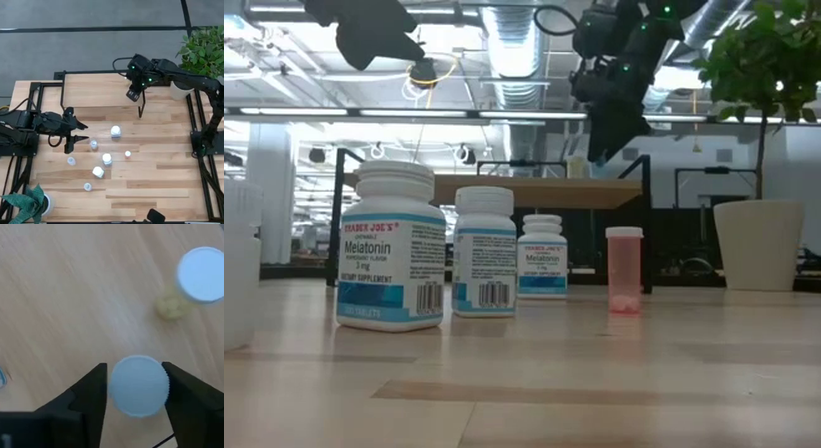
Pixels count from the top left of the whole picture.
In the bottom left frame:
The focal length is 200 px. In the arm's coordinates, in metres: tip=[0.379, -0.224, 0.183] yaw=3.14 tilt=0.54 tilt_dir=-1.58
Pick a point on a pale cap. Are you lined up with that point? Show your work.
Pale cap: at (136, 386)
Where the gripper would land: (134, 371)
Gap right in the picture: about -0.002 m
Gap up in the picture: about -0.006 m
Picture right, in the arm's axes = (cos(yaw), sin(yaw)) = (cos(3.14), sin(3.14)) = (-1.000, 0.002)
Picture up, in the arm's axes = (-sin(yaw), cos(yaw)) = (-0.002, -1.000)
Move = gap right * picture right + gap up * picture up = -0.002 * (-1.000, 0.002) + (-0.006) * (-0.002, -1.000) = (0.002, 0.006) m
New position = tip + move = (0.379, -0.224) + (0.002, 0.006) = (0.381, -0.218) m
Distance to move = sqrt(0.002^2 + 0.006^2) = 0.006 m
Lined up (within 0.02 m)? 0.006 < 0.02, so yes
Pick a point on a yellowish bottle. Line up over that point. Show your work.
Yellowish bottle: at (205, 275)
Where the gripper would land: (134, 371)
Gap right in the picture: about 0.030 m
Gap up in the picture: about 0.042 m
Picture right, in the arm's axes = (cos(yaw), sin(yaw)) = (cos(3.14), sin(3.14)) = (-1.000, 0.002)
Picture up, in the arm's axes = (-sin(yaw), cos(yaw)) = (-0.002, -1.000)
Move = gap right * picture right + gap up * picture up = 0.030 * (-1.000, 0.002) + 0.042 * (-0.002, -1.000) = (-0.030, -0.042) m
New position = tip + move = (0.379, -0.224) + (-0.030, -0.042) = (0.349, -0.266) m
Distance to move = sqrt((-0.030)^2 + (-0.042)^2) = 0.052 m
Lined up before moving (within 0.02 m)? 0.052 >= 0.02, so no
